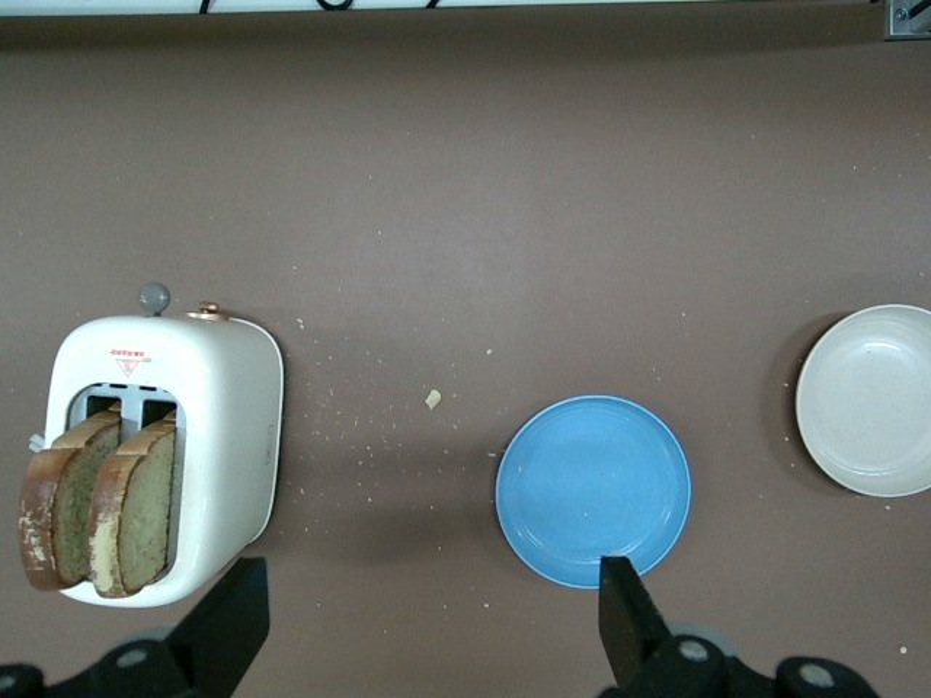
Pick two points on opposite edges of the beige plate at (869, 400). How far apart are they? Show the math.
Real size: about 18.9 cm
Opposite edges: (862, 310), (862, 493)
Size in the image = 493 - 310 = 183 px
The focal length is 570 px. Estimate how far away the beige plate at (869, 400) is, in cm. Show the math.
Depth = focal length * real size / size in the image = 570 * 18.9 / 183 = 58.9 cm
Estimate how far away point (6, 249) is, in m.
0.568
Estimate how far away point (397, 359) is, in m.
0.581
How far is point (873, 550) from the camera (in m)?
0.600
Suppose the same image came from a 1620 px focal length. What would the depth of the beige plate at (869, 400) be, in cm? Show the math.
Depth = focal length * real size / size in the image = 1620 * 18.9 / 183 = 167.3 cm
